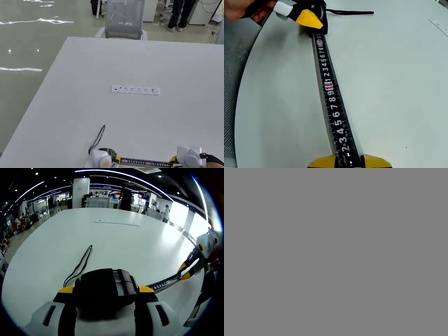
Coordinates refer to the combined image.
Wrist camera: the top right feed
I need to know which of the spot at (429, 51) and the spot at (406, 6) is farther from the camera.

the spot at (406, 6)

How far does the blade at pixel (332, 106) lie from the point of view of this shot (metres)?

0.139 meters

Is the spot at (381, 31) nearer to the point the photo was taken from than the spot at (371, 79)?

nope

